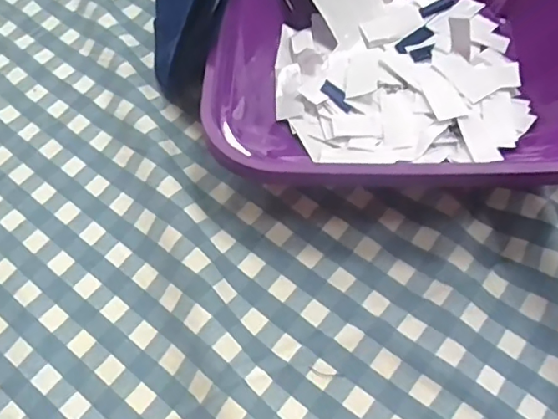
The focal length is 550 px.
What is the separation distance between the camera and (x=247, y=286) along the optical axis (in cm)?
24.3

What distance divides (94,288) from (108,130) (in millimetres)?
91

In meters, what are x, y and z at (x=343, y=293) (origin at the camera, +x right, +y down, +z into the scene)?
(0.028, 0.037, 0.239)

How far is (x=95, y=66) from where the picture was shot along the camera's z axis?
0.317m

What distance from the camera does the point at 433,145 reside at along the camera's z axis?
0.893 ft

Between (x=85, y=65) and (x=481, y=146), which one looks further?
(x=85, y=65)

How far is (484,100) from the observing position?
0.283 metres

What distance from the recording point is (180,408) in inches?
8.38

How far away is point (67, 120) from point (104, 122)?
0.071ft

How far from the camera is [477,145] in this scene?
0.878ft

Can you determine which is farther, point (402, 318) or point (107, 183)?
point (107, 183)

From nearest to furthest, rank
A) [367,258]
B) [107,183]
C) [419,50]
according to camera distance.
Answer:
[367,258]
[107,183]
[419,50]

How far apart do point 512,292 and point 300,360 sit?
0.320ft

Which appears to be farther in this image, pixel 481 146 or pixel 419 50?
pixel 419 50

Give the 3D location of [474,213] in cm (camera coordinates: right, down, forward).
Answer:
(9.0, 0.3, 26.2)

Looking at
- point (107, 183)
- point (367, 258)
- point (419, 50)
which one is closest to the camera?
point (367, 258)

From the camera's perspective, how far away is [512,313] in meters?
0.235

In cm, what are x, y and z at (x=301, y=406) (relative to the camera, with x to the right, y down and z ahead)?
(0.9, 7.9, 21.4)

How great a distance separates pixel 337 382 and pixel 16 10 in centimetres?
29.6

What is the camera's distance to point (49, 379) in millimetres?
220

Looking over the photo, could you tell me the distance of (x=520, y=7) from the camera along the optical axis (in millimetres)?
309

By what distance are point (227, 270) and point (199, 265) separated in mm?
14

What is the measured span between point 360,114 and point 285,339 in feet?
0.400
